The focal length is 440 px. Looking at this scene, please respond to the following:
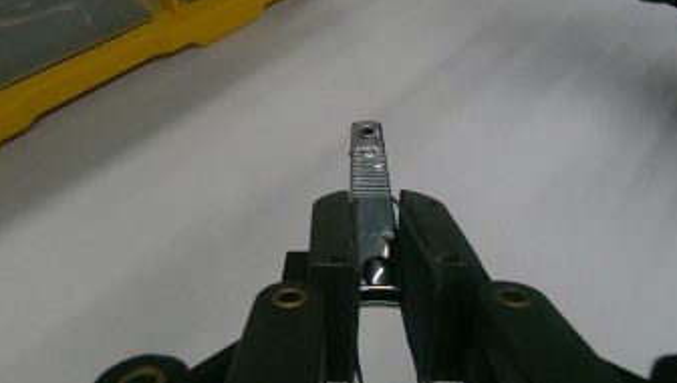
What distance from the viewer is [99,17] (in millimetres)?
236

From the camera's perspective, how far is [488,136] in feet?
0.915

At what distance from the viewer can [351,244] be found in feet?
0.267

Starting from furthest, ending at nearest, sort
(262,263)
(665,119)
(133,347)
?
1. (665,119)
2. (262,263)
3. (133,347)

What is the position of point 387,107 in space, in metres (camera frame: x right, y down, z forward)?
(0.031, -0.053, 0.281)

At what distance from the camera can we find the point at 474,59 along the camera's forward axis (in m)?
0.321

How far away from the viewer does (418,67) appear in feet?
1.011

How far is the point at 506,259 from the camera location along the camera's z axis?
0.230 meters

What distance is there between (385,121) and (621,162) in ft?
0.501

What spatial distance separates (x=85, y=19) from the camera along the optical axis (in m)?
0.231

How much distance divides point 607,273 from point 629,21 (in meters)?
0.258

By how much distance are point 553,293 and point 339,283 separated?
18.6cm

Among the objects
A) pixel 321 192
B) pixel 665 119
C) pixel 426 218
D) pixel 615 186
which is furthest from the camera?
pixel 665 119

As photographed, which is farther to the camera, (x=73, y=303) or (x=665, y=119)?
(x=665, y=119)

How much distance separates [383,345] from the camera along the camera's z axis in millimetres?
194

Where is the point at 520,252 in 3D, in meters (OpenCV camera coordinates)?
(0.097, 0.033, 0.233)

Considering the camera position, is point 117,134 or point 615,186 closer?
point 117,134

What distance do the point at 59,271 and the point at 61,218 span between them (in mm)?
28

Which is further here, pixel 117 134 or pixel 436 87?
pixel 436 87

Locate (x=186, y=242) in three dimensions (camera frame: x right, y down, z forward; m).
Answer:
(-0.074, 0.025, 0.209)

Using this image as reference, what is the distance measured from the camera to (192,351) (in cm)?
18.1

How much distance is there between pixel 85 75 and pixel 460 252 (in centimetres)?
24.0

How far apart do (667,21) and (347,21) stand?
0.283m
